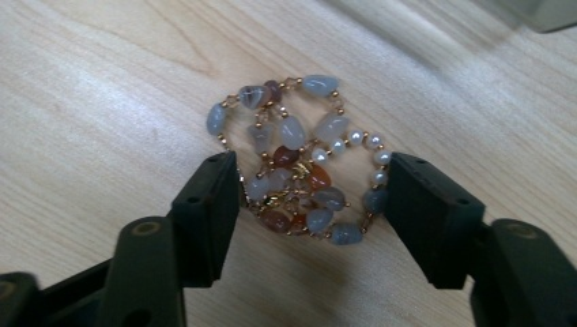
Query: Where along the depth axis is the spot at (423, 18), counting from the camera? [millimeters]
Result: 96mm.
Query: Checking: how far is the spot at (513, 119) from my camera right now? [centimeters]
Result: 10.1cm.
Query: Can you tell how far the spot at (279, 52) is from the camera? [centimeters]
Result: 9.8cm.
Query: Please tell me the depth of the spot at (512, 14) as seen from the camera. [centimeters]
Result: 9.6cm.
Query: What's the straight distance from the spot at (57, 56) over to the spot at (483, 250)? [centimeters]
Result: 13.6cm.
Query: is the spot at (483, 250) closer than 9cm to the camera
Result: Yes.
